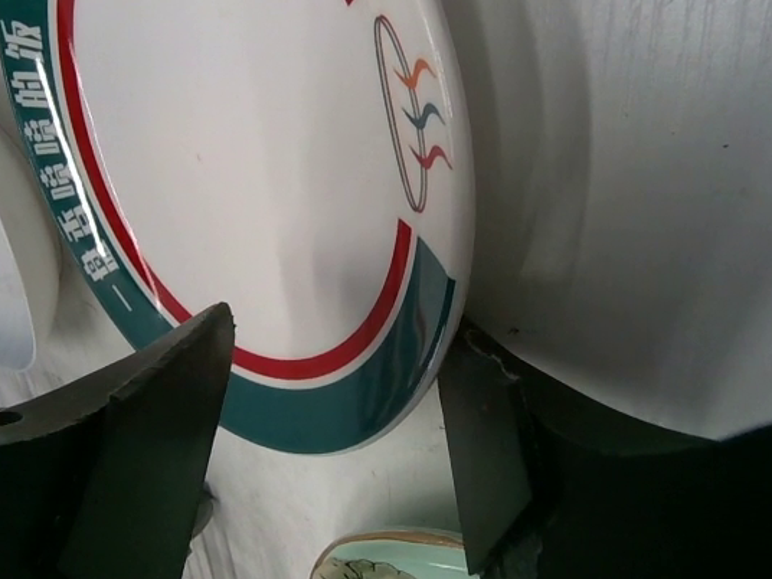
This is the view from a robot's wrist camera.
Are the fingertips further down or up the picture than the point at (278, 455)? up
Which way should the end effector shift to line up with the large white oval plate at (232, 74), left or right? left
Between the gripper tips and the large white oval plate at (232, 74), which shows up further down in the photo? the gripper tips
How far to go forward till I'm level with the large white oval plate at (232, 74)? 6.0 centimetres
